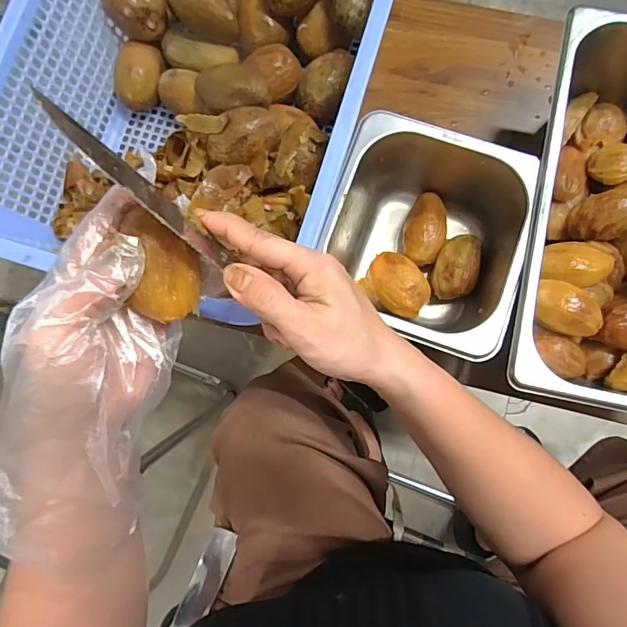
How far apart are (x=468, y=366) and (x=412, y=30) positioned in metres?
0.362

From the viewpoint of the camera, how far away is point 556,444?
83.5 cm

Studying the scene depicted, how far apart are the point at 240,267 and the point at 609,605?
0.866 ft

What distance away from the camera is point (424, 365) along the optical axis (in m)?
0.270

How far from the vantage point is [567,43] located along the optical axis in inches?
13.99

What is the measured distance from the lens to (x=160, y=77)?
0.464m

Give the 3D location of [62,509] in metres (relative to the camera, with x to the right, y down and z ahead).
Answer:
(-0.135, 0.107, 0.262)

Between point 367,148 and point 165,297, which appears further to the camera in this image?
point 367,148

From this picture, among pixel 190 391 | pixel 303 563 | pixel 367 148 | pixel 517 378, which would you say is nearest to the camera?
pixel 517 378

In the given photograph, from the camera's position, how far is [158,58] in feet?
1.548

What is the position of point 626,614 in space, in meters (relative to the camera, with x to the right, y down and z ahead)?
(0.159, 0.153, 0.210)

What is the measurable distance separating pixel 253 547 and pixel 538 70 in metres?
0.554

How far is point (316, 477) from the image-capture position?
434mm

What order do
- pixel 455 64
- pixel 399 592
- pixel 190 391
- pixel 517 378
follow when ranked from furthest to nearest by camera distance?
pixel 190 391, pixel 455 64, pixel 517 378, pixel 399 592

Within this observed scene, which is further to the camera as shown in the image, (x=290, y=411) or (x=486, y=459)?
(x=290, y=411)

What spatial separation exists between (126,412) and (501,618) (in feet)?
0.771

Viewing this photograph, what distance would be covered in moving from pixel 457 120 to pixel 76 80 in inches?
14.62

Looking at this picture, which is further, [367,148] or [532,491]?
[367,148]

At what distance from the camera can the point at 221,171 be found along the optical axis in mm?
412

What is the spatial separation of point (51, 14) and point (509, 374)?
0.489 meters

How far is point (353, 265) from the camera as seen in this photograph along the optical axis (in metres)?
0.438

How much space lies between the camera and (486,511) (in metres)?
0.290

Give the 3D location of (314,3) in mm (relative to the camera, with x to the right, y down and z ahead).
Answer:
(4, -299, 443)
